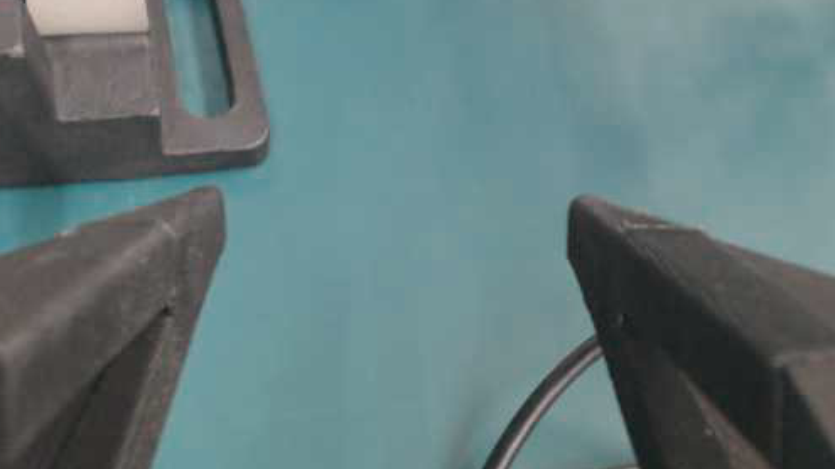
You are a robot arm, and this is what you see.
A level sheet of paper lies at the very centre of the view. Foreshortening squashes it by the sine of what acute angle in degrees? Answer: 53
